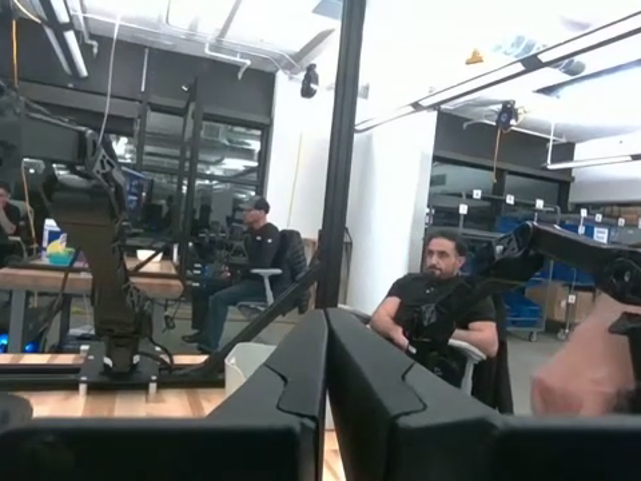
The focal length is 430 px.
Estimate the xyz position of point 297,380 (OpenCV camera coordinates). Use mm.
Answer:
(-4, 22, 68)

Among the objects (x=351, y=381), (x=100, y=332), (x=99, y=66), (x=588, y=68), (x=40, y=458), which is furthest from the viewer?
(x=99, y=66)

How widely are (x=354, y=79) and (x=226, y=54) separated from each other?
4145mm

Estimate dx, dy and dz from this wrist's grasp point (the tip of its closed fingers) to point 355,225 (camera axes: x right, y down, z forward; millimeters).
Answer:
(368, -184, 4589)

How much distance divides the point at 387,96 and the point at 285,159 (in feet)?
3.962

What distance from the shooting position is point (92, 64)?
4047 mm

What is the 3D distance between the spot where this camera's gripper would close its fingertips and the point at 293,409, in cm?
5.1

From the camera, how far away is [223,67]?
4.642 metres

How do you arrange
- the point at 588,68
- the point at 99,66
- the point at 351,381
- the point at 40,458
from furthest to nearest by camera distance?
the point at 99,66 → the point at 588,68 → the point at 351,381 → the point at 40,458

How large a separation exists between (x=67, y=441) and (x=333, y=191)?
797 millimetres

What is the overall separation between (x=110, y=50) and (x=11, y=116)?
460.9cm

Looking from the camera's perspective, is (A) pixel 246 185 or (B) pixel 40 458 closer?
(B) pixel 40 458

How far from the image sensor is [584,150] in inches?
204.88

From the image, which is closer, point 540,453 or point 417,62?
point 540,453

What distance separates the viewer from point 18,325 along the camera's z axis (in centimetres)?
187.1

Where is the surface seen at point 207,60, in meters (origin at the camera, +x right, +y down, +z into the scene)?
(-1.221, -1.938, 4.590)

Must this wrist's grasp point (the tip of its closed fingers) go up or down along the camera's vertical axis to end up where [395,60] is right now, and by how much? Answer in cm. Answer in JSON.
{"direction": "up", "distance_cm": 163.5}

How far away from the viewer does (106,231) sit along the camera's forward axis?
20.37 inches

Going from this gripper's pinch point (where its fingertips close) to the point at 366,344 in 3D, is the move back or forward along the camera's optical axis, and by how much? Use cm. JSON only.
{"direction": "back", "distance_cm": 2.6}

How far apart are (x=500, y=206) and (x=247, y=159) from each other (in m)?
2.945

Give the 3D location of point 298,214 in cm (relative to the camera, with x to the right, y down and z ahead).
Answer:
(-23.8, -27.1, 451.8)

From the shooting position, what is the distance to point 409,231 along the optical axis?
14.215ft

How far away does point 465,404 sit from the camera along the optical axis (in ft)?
0.203

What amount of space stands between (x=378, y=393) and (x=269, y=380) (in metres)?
0.017

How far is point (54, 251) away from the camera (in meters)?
2.088

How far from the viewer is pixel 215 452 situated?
0.113 feet

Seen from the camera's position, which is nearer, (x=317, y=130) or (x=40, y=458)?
(x=40, y=458)
